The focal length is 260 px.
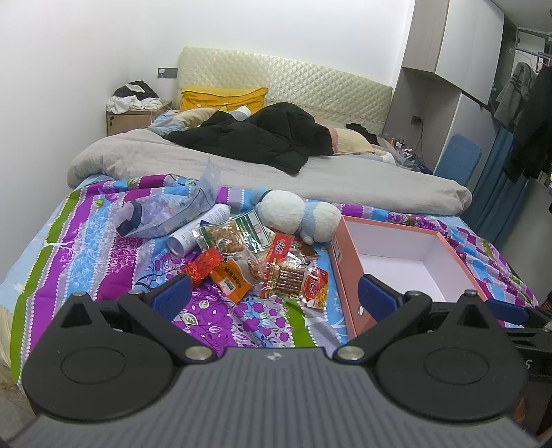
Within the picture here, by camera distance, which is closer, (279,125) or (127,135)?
(127,135)

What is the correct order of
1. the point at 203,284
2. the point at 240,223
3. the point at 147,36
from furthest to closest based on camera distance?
the point at 147,36 → the point at 240,223 → the point at 203,284

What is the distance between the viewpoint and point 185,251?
566 mm

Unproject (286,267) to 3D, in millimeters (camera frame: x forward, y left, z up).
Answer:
(575, -24, -113)

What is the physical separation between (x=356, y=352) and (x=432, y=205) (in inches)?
47.56

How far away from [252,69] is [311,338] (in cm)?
195.2

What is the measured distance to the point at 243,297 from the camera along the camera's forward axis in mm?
520

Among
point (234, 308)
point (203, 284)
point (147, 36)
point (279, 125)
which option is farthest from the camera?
point (147, 36)

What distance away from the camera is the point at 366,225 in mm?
666

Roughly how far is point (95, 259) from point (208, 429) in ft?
1.997

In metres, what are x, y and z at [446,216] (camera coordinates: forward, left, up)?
(1.108, -0.863, 0.002)

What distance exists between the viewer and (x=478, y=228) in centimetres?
212.3

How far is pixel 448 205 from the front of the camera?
1.093 m

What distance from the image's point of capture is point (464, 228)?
1028 millimetres

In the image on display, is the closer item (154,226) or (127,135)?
(154,226)

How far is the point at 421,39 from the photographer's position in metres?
1.525

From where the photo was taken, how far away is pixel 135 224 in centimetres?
55.6

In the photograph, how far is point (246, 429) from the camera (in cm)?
3.6

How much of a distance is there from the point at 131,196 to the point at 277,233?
434 millimetres

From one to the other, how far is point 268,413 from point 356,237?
0.684 m

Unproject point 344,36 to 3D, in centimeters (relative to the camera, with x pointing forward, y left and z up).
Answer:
(177.1, -58.5, 155.2)

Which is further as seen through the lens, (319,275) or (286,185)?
(286,185)

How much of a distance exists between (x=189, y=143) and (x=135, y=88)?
4.154 feet
